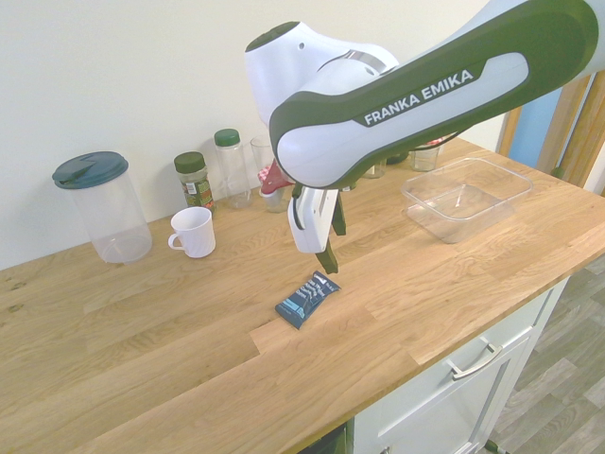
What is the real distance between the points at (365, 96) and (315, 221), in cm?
20.2
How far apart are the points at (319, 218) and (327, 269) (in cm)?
13.6
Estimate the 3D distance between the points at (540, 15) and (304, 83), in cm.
23.5
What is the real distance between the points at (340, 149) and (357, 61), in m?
0.112
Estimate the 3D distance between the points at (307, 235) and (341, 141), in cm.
18.4
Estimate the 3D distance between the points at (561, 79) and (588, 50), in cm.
2.0
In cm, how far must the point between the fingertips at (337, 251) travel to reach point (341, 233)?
4.0
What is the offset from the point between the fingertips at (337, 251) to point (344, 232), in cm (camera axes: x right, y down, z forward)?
1.5, -3.2, 2.1
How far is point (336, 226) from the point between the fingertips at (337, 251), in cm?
4.5
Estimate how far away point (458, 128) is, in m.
0.279
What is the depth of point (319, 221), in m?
0.476
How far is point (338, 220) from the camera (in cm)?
63.5
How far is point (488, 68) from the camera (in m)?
0.244
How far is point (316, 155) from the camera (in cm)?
32.9
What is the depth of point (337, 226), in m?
0.645
